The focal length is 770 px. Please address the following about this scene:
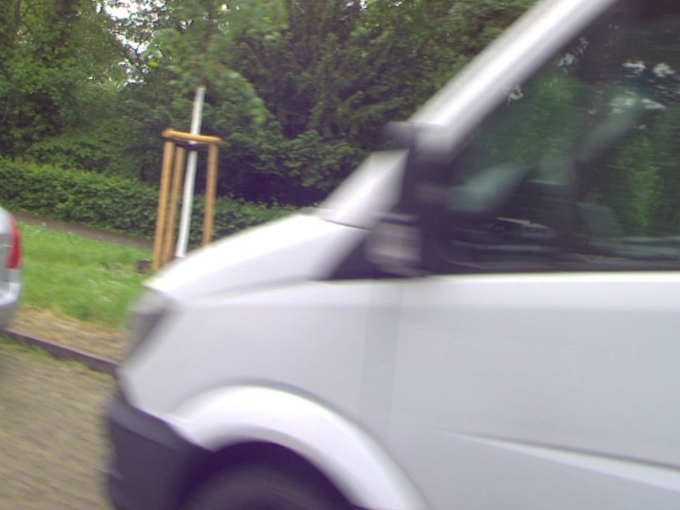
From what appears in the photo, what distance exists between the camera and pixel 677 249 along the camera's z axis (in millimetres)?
1724

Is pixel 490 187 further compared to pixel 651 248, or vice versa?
pixel 490 187

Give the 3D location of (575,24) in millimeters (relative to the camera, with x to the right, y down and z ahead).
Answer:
(546, -523, 1829)

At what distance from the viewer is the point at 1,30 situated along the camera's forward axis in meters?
22.9

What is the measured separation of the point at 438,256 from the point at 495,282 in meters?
0.17

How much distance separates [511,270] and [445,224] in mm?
184

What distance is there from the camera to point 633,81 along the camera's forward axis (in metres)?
1.72

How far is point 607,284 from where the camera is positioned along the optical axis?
173 centimetres

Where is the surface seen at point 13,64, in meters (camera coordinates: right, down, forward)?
(-9.98, -5.58, 22.53)

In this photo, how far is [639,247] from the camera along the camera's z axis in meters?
1.71

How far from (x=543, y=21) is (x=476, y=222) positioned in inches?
18.9

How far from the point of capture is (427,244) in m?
1.85

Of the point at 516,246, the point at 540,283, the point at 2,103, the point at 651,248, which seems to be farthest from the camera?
the point at 2,103

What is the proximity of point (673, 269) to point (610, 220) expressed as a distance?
0.19 m

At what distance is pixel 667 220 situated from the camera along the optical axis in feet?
5.57

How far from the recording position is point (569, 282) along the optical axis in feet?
5.89

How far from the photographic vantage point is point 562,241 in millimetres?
1738

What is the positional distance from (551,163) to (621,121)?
0.19 m

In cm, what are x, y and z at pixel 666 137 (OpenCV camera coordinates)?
(70, -25, 171)

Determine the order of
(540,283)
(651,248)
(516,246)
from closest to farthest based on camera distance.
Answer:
(651,248) < (540,283) < (516,246)

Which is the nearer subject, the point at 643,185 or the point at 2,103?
the point at 643,185

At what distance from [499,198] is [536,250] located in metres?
0.18
